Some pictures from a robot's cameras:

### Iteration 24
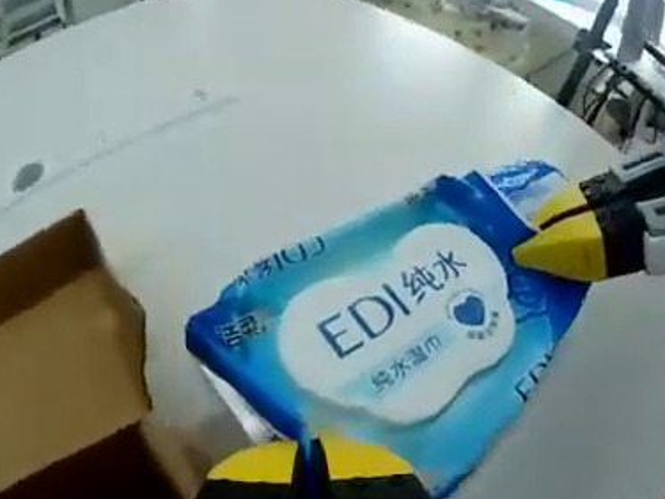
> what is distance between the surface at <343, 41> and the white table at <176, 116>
Roughly 29.9 cm in a straight line.
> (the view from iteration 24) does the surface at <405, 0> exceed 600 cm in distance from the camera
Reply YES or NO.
NO
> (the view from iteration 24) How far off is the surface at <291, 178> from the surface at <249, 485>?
Just about 25.6 cm.

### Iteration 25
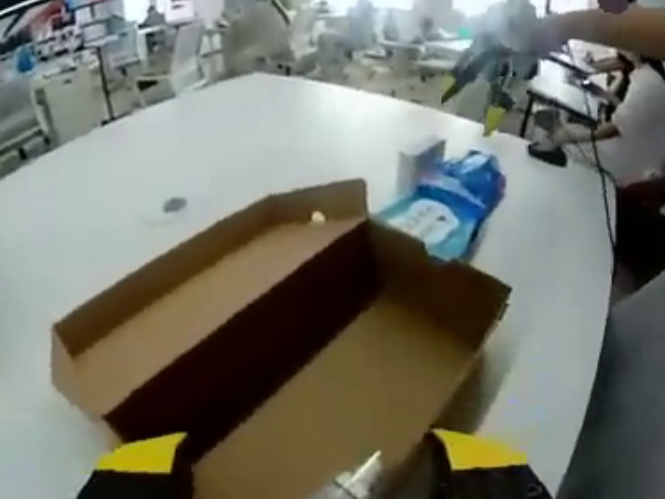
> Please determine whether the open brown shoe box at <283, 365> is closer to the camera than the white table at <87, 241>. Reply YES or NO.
YES
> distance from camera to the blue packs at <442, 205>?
Somewhere near 48.8 cm.
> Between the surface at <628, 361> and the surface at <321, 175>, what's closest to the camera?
The surface at <628, 361>.
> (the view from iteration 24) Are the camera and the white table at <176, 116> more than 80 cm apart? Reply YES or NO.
NO

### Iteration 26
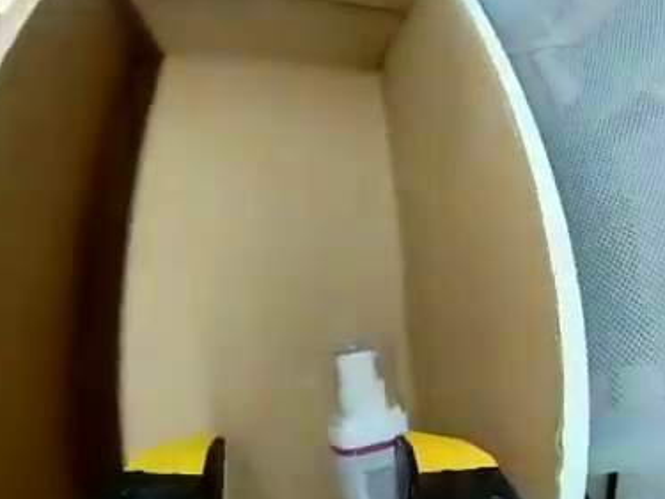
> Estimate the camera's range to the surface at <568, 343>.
Its depth is about 7.9 cm.

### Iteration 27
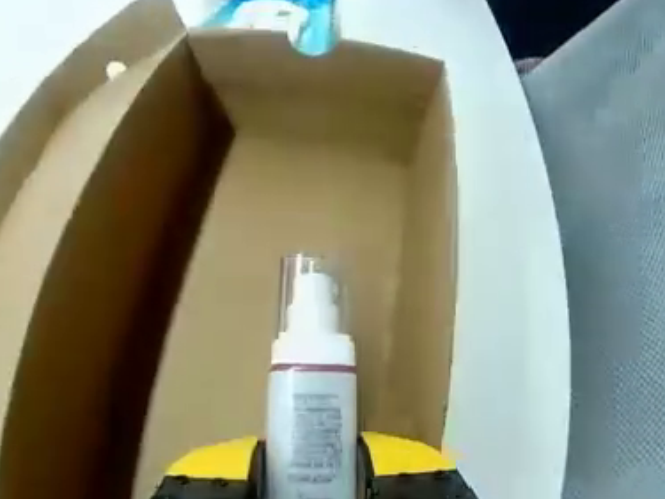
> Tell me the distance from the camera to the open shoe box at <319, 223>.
23.5 cm or so.
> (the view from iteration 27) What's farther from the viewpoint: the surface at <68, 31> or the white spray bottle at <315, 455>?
The surface at <68, 31>, it's more distant.

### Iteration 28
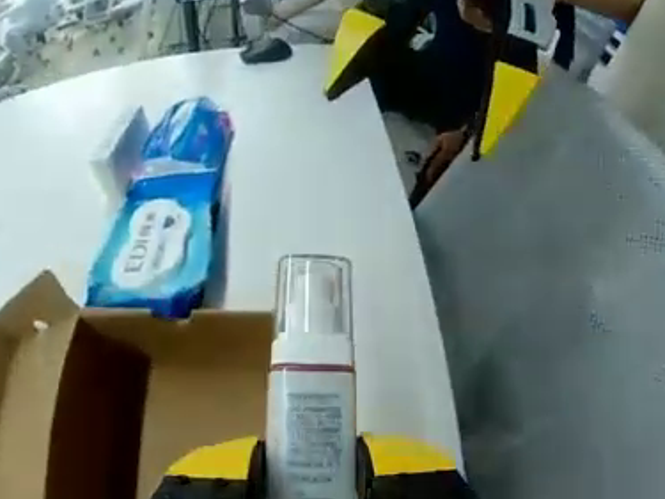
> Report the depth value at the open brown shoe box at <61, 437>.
That's 16.9 cm.
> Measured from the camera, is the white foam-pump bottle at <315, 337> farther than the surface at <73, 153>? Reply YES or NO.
NO
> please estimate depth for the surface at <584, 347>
I'd estimate 21.7 cm.

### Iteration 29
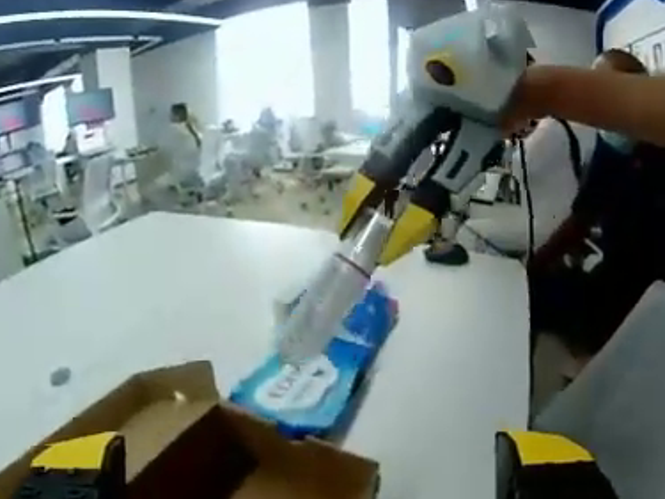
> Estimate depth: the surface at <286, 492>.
It's roughly 29.6 cm from the lens.
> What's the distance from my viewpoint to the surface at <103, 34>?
Depth: 425.2 cm.
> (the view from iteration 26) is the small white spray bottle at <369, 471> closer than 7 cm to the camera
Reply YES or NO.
NO
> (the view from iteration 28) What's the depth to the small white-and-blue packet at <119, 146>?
Roughly 38.6 cm from the viewpoint.
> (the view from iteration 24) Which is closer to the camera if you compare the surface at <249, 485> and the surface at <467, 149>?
The surface at <249, 485>, it seems.
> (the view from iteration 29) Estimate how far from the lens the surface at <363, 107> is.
I'd estimate 472.5 cm.
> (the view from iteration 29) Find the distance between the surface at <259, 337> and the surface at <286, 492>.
Around 26.8 cm.
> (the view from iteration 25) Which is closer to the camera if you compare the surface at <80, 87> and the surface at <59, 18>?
Going with the surface at <80, 87>.
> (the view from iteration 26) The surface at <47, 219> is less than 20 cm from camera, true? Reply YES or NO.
YES
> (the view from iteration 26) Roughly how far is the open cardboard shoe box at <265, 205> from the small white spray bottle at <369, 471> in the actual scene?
Estimated: 11.9 cm.
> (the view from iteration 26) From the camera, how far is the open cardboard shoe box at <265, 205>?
It's roughly 16.6 cm from the lens.
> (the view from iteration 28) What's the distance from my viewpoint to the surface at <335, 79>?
Roughly 15.4 cm.
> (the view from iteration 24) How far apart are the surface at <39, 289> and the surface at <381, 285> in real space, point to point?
Around 21.6 cm.
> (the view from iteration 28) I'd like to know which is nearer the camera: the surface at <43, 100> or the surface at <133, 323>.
The surface at <133, 323> is the nearer one.
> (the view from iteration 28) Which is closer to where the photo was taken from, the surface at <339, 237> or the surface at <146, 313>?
Pretty sure it's the surface at <146, 313>.
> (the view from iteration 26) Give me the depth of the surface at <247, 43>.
Close to 18.0 cm.
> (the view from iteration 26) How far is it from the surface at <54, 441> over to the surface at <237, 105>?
It comes to 17.2 cm.
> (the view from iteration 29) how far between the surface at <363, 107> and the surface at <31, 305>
My estimate is 470.2 cm.
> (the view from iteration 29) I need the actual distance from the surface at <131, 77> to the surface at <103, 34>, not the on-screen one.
About 136.1 cm, straight-line.
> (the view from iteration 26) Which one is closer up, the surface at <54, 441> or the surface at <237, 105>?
The nearer one is the surface at <54, 441>.
